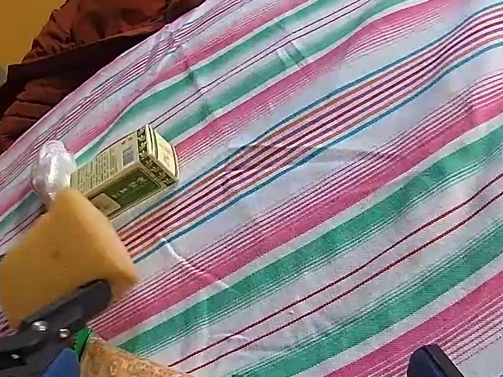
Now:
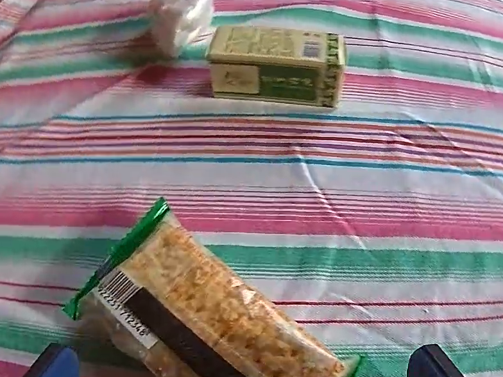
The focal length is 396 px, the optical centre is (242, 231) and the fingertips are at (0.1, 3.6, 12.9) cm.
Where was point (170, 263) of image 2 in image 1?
[96, 369]
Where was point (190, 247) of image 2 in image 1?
[103, 352]
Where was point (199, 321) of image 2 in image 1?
out of view
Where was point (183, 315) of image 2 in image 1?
out of view
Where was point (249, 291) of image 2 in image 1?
[143, 365]
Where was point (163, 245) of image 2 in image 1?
[89, 359]
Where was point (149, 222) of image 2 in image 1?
[81, 346]
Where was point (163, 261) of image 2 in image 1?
[92, 369]
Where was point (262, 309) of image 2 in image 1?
[153, 375]
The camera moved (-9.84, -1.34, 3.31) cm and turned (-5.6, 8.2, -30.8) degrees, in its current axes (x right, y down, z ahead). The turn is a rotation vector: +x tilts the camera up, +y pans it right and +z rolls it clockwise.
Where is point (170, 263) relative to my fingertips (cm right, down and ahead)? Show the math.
In image 1: (96, 369)
Lens distortion: too large to triangulate
Depth ≈ 14.7 cm
Right of the camera = (x − centre x) × depth ÷ focal length = (170 − 242) × 14.7 ÷ 396 = -2.7 cm
Down from the camera = (y − centre y) × depth ÷ focal length = (263 − 231) × 14.7 ÷ 396 = 1.2 cm
From the fingertips = (right, down, depth) − fingertips = (-2.7, 1.2, 14.7) − (0.1, 3.6, 12.9) = (-2.8, -2.4, 1.8) cm
Between the fingers? no
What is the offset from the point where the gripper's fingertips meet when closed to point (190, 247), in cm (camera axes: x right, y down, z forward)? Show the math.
In image 1: (103, 352)
Lens distortion: too large to triangulate
Depth ≈ 15.0 cm
Right of the camera = (x − centre x) × depth ÷ focal length = (190 − 242) × 15.0 ÷ 396 = -2.0 cm
Down from the camera = (y − centre y) × depth ÷ focal length = (247 − 231) × 15.0 ÷ 396 = 0.6 cm
From the fingertips = (right, down, depth) − fingertips = (-2.0, 0.6, 15.0) − (0.1, 3.6, 12.9) = (-2.1, -3.0, 2.1) cm
Between the fingers? no
